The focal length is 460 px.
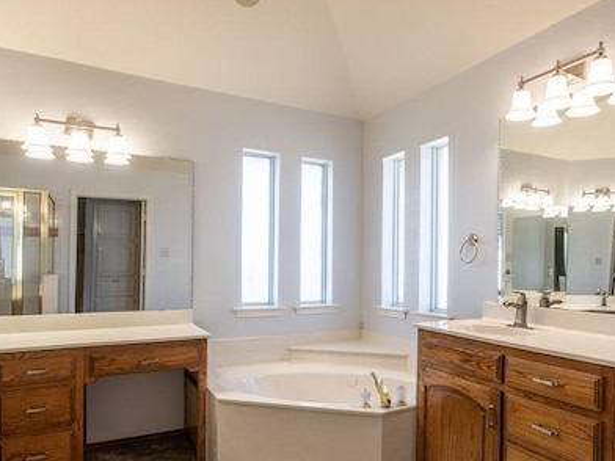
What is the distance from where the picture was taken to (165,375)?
3311 mm

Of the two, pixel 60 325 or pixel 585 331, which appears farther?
pixel 60 325

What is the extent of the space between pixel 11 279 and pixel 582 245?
3251 millimetres

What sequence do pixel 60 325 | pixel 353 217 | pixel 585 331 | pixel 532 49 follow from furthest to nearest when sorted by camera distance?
pixel 353 217 → pixel 60 325 → pixel 532 49 → pixel 585 331

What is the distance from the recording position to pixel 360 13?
309 centimetres

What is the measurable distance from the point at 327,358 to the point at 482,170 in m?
1.76

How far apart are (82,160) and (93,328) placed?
108 centimetres

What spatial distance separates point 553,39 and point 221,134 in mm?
2230

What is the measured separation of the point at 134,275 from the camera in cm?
323

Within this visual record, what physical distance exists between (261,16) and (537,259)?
89.9 inches

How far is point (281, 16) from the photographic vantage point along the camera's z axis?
3179mm

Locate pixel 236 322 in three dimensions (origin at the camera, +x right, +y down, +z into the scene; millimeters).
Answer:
(-522, 700, 3495)

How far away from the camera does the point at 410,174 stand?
340 centimetres

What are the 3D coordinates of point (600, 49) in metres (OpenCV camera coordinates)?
(1.31, -0.80, 2.04)

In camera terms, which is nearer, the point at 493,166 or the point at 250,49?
the point at 493,166

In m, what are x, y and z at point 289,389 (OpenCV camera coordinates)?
(-0.12, 1.13, 3.21)

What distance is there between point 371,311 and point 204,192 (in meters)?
1.60

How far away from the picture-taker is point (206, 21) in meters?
3.12

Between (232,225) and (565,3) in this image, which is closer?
(565,3)

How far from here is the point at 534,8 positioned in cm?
236

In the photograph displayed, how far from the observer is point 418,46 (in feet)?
9.85

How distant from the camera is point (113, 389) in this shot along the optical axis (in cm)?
316

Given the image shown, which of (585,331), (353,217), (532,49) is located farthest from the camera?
(353,217)
